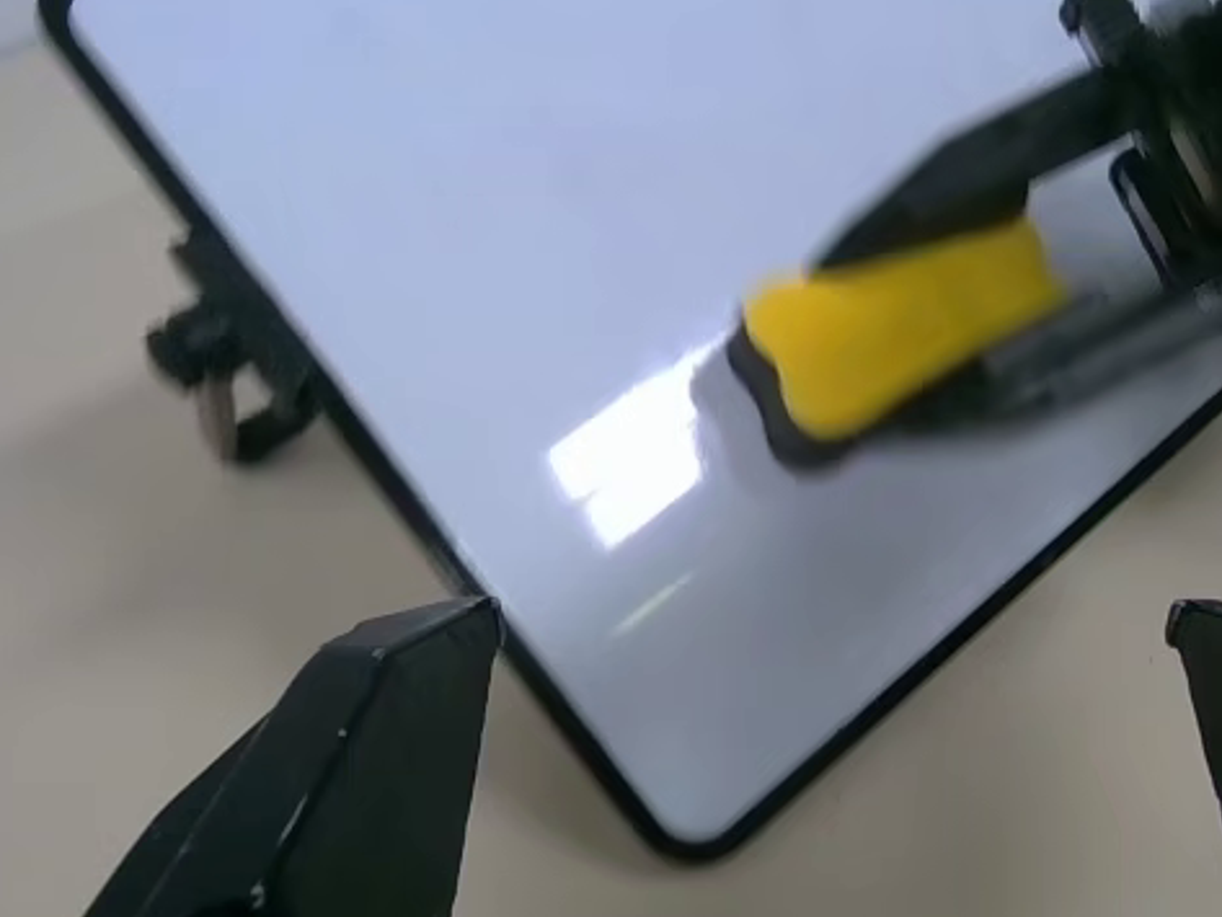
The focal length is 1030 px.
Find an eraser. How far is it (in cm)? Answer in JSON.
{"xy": [902, 337], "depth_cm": 18.3}
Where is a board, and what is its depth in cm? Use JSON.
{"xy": [448, 210], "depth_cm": 18.7}
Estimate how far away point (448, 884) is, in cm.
8.9
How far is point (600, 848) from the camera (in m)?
0.182
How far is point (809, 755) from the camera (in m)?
0.190
